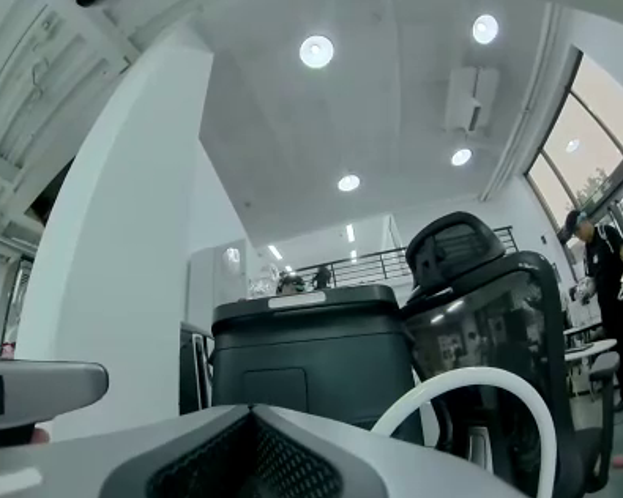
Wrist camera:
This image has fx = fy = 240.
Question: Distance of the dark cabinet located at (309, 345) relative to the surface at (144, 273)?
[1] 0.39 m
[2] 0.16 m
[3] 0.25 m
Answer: [1] 0.39 m

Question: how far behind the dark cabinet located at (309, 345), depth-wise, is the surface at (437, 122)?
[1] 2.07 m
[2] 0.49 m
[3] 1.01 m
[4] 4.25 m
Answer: [4] 4.25 m

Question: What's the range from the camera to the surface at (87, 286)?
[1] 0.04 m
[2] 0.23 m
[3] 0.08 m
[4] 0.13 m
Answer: [2] 0.23 m

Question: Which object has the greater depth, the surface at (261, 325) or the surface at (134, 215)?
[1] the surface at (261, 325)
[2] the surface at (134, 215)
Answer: [1] the surface at (261, 325)

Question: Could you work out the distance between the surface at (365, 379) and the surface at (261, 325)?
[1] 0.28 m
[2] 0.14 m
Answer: [1] 0.28 m

